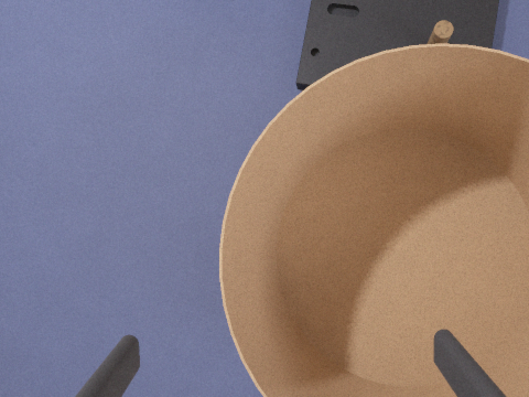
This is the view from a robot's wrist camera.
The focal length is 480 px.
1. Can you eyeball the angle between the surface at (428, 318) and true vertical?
90°
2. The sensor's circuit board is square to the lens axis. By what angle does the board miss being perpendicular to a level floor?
80°
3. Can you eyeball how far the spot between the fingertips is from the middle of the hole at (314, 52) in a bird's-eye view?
18.7 centimeters
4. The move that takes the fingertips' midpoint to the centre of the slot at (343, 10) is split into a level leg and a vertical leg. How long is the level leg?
22.3 centimeters
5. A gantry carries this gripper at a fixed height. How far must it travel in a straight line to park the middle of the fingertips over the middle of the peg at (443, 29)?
20.9 centimeters
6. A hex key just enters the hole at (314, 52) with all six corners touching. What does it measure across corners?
0.7 centimeters
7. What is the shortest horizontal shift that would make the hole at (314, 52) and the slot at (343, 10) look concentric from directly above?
4.1 centimeters
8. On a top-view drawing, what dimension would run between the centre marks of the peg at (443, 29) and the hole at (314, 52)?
9.4 centimeters
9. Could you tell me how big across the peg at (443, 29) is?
1.3 centimeters
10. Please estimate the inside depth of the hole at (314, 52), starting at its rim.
0.6 centimeters
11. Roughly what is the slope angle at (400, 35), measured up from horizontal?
0°
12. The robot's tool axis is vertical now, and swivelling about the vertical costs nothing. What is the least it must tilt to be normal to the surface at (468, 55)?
89°
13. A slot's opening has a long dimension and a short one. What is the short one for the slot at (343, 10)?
1.0 centimeters
